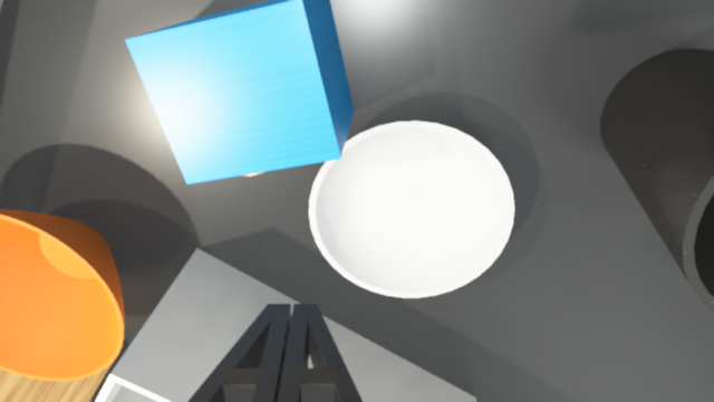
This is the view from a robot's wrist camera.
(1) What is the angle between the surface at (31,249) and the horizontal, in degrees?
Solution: 51
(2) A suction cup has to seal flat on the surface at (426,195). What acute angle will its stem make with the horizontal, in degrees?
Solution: 90
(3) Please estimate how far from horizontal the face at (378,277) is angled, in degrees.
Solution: 56
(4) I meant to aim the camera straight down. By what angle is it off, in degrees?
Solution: 29
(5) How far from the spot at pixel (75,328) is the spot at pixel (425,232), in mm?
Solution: 211
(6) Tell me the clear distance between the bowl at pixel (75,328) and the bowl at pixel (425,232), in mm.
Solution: 100
